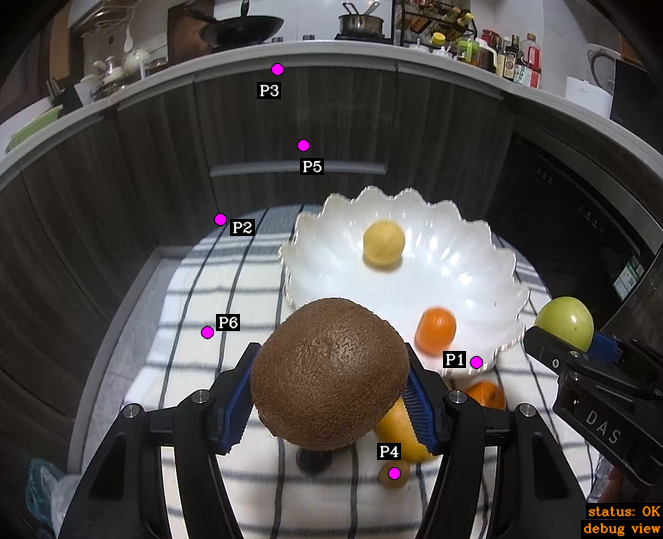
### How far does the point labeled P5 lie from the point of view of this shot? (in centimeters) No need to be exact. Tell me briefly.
69 centimeters from the camera.

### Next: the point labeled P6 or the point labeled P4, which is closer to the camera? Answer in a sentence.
The closer one is the point labeled P4.

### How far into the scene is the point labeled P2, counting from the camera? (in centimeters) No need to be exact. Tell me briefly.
Maybe 89 centimeters.

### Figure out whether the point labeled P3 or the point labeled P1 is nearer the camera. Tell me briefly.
The point labeled P1, it seems.

